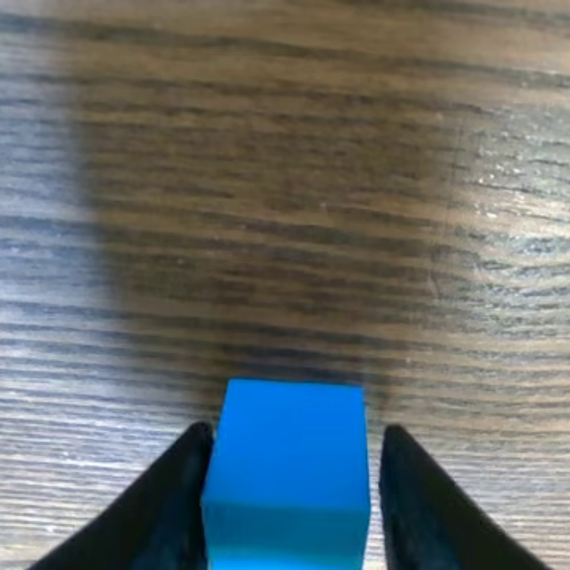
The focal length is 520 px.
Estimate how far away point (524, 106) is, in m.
0.071
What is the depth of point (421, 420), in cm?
10.3
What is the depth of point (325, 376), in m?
0.098
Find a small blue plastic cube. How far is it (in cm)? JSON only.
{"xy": [287, 485], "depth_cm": 7.7}
